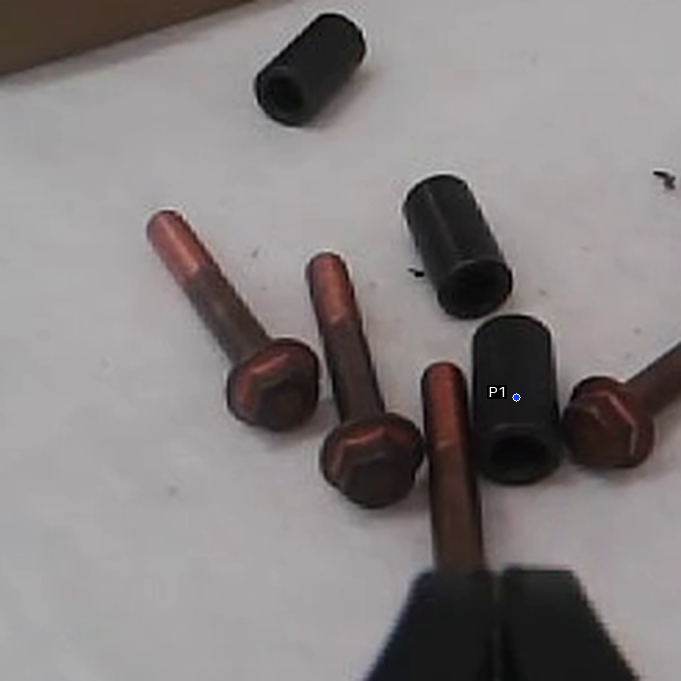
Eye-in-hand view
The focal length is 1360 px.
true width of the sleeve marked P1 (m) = 0.017
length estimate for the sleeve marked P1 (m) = 0.036
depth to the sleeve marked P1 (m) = 0.266
